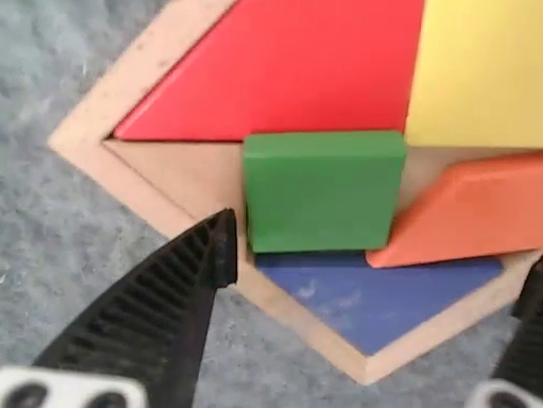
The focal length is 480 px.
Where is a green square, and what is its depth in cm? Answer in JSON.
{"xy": [323, 191], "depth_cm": 12.1}
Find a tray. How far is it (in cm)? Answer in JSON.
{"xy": [183, 13], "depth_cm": 10.9}
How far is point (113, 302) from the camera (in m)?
0.09
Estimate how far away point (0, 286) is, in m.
0.15
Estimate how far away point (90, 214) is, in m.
0.14
